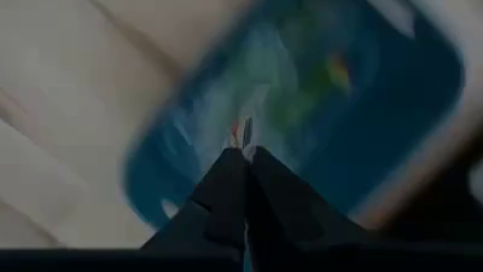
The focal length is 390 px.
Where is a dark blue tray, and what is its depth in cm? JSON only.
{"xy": [342, 81], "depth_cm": 21.6}
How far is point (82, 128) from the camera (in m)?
0.236
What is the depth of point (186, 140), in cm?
20.6
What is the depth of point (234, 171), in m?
0.087
